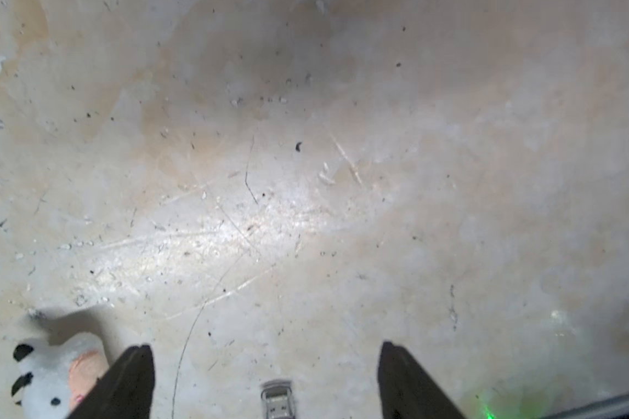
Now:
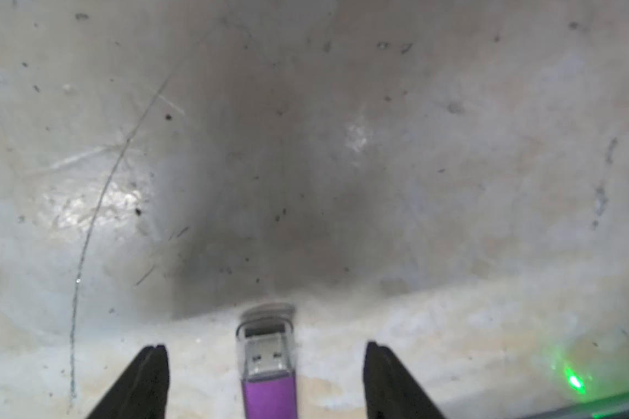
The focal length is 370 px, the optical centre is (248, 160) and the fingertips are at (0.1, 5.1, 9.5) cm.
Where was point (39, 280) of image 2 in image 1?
[159, 370]
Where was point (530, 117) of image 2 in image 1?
[403, 278]
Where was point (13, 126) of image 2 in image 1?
[154, 298]
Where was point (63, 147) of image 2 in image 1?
[176, 307]
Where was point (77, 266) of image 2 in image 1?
[178, 362]
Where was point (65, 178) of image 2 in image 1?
[176, 321]
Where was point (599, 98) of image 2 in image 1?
[437, 267]
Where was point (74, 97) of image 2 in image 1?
[181, 284]
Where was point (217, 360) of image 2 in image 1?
[251, 411]
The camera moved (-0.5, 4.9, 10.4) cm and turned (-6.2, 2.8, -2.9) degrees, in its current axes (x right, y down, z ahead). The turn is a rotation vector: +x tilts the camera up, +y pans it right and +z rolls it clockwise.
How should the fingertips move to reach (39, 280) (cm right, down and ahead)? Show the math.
Same point in image 1: (159, 370)
Lens distortion: small
Without the rotation = (159, 370) rotated by (6.2, -2.8, 2.9) degrees = (136, 317)
Shift in x = 136 - 39 = 97 px
Pixels from centre = 136 - 248 = -112 px
Depth = (focal length * move right - pixels from centre * move ahead) / shift = (370 * (-0.5) - (-112) * 10.4) / 97 = (-185 - (-1164.8)) / 97 = 979.8 / 97 = 10.1 cm
Right of the camera ~ -5.7 cm
Down from the camera ~ 3.1 cm
From the fingertips = (right, down, depth) - fingertips = (-5.7, 3.1, 10.1) - (0.1, 5.1, 9.5) = (-5.8, -2.0, 0.6) cm
Is that point where the fingertips would close? no
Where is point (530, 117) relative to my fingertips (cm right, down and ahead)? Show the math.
Same point in image 1: (403, 278)
Lens distortion: small
Without the rotation = (403, 278) rotated by (6.2, -2.8, 2.9) degrees = (373, 240)
Shift in x = 373 - 530 = -157 px
Pixels from centre = 373 - 248 = 125 px
Depth = (focal length * move right - pixels from centre * move ahead) / shift = (370 * (-0.5) - 125 * 10.4) / (-157) = (-185 - 1300) / (-157) = -1485 / (-157) = 9.5 cm
Right of the camera = (x - centre x) * depth / focal length = (530 - 248) * 9.5 / 370 = 7.2 cm
Down from the camera = (y - centre y) * depth / focal length = (117 - 160) * 9.5 / 370 = -1.1 cm
From the fingertips = (right, down, depth) - fingertips = (7.2, -1.1, 9.5) - (0.1, 5.1, 9.5) = (7.1, -6.2, 0.0) cm
Is that point where the fingertips would close? no
